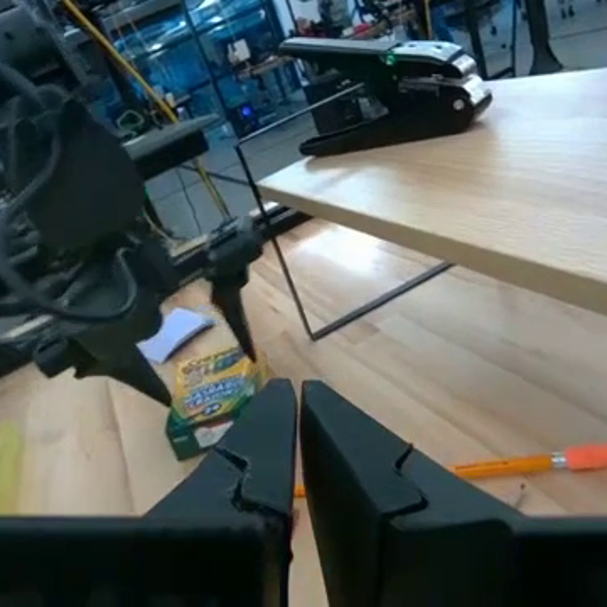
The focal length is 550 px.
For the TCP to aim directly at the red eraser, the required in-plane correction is 15.9 centimeters to the right and 10.9 centimeters down.
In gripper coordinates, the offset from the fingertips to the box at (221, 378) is 3.2 centimeters to the left, 13.4 centimeters down and 26.6 centimeters forward.
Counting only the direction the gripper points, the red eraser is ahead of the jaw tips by 13.5 centimeters.
